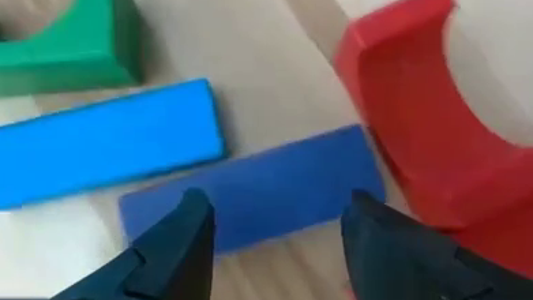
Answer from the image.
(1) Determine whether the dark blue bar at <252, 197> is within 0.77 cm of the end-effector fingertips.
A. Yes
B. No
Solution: B
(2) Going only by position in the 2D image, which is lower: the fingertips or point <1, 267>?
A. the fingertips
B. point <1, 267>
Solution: B
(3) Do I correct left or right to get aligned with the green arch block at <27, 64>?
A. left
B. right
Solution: A
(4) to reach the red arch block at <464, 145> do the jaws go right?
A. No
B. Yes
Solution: B
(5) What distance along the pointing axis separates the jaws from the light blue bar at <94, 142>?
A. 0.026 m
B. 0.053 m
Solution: A
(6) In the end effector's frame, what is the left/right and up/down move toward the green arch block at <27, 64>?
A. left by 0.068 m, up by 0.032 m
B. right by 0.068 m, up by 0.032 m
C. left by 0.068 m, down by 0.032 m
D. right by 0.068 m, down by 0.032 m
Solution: A
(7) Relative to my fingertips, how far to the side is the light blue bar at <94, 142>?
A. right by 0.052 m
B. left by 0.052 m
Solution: B
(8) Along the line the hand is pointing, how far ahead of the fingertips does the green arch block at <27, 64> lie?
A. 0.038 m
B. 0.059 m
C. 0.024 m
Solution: C
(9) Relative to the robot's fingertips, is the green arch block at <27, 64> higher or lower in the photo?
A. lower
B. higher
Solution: B
